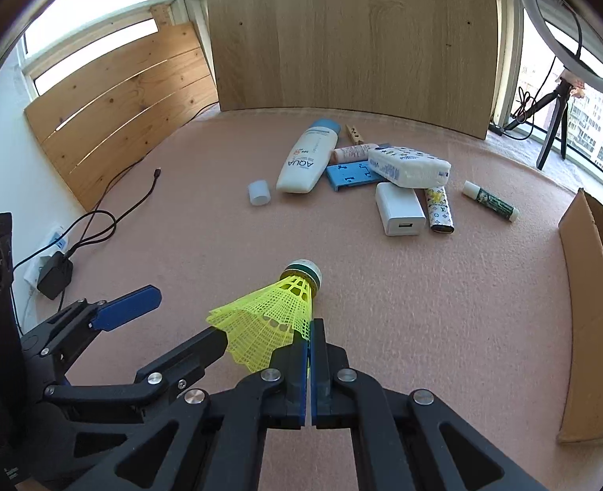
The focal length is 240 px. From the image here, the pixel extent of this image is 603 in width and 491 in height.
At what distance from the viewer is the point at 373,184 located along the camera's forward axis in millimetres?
246

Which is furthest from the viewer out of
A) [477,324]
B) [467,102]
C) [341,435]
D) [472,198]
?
[467,102]

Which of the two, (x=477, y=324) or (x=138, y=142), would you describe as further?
(x=138, y=142)

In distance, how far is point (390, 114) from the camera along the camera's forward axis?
0.359m

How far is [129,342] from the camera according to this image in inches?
6.69

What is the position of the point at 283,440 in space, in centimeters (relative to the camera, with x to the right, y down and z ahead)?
(-1.2, 12.0, 11.5)

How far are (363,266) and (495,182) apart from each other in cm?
22.4

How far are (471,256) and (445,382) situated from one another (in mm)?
111

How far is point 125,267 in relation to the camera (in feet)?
0.750

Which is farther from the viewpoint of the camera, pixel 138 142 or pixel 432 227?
pixel 138 142

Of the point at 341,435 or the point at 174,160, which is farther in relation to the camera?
the point at 174,160

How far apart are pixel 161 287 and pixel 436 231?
0.260 meters

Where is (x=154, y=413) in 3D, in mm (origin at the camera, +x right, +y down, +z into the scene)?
(-55, 60, 61)

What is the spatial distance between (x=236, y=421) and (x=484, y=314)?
0.181 meters

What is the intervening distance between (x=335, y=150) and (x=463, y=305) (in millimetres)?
206

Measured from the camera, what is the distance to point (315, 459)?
105 mm

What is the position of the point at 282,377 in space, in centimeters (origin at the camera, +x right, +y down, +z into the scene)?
(-0.7, 4.5, 7.5)

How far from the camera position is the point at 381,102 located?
0.352 meters

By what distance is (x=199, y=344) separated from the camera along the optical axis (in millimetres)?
104

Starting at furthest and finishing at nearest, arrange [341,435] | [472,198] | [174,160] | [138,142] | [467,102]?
[138,142] → [174,160] → [467,102] → [472,198] → [341,435]

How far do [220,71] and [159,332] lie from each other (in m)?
0.529

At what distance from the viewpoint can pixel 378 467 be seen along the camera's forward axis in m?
0.037

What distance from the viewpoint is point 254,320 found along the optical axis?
0.405ft
